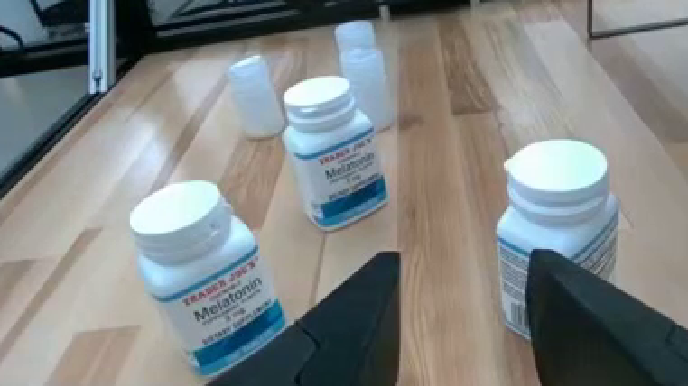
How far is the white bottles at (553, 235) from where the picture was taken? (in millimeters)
219 millimeters from the camera.

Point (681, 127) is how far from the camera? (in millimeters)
Close to 376 millimeters.

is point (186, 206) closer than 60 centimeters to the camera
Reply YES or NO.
YES

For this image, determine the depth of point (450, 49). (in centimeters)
It's 57.7 centimeters away.

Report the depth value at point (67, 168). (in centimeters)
I'd say 52.7 centimeters.

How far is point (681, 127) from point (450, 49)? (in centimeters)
I get 25.6 centimeters.

